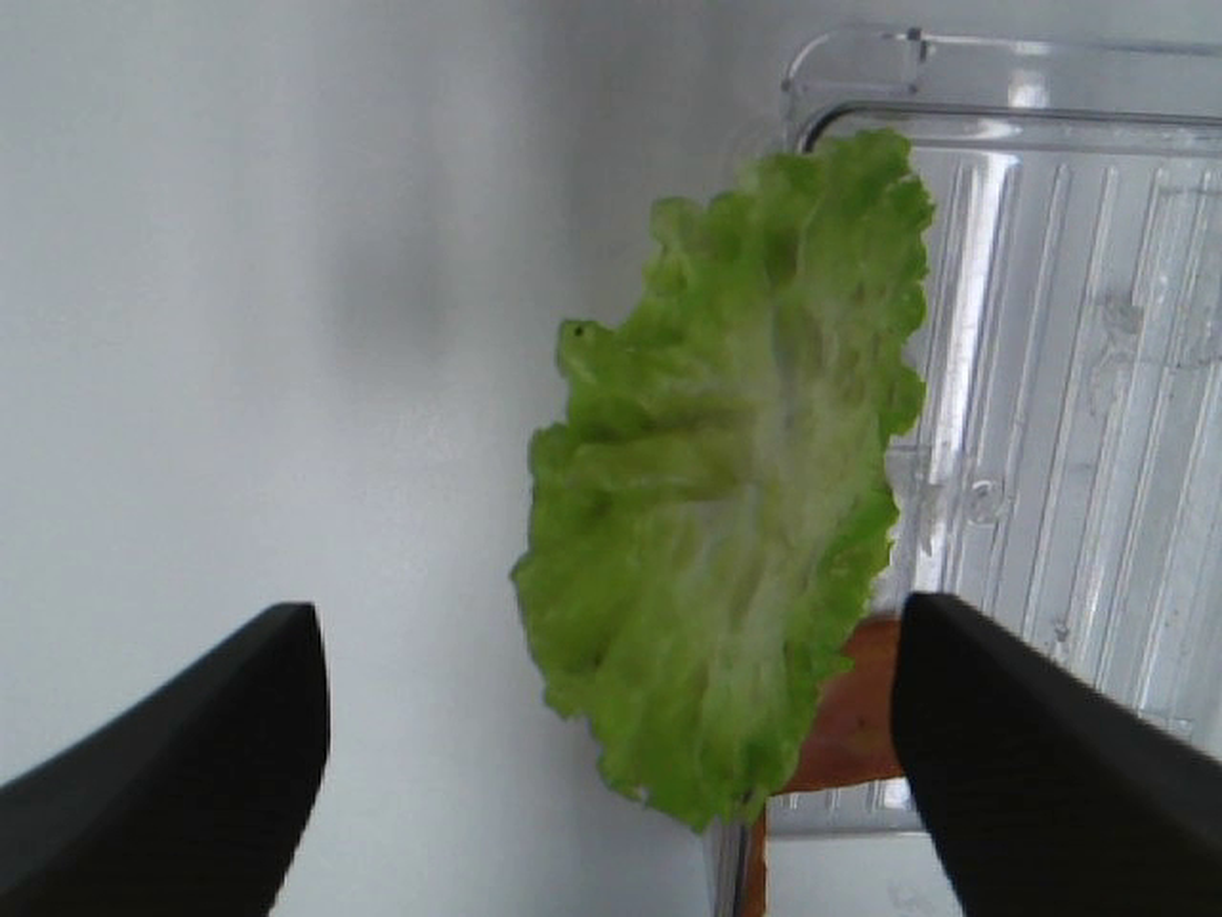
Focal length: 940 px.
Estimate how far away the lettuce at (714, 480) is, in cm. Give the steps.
Real size ≈ 10.0 cm
Endpoints: (643, 802), (787, 152)
Size in the image = √((787 − 643)² + (802 − 152)²) = 666 px
Depth = focal length × real size ÷ size in the image = 940 × 10.0 ÷ 666 = 14.1 cm
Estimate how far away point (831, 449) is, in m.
0.165
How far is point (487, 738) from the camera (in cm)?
22.9
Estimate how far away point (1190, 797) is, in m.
0.074
